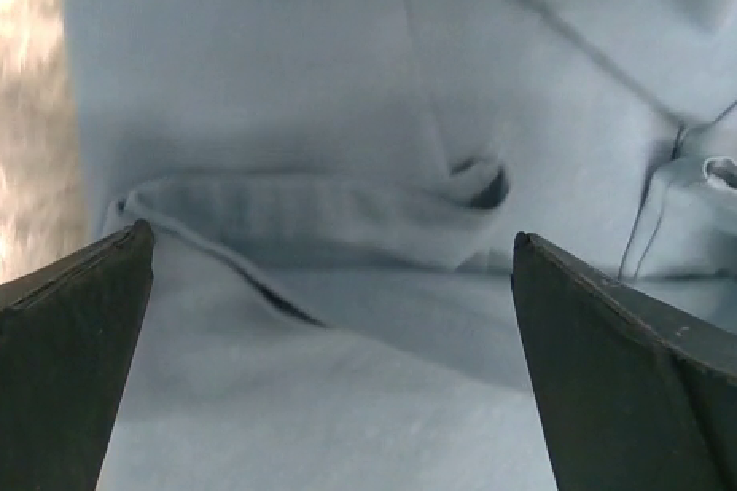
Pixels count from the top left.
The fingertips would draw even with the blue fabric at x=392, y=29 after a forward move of three inches.
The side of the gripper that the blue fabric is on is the right.
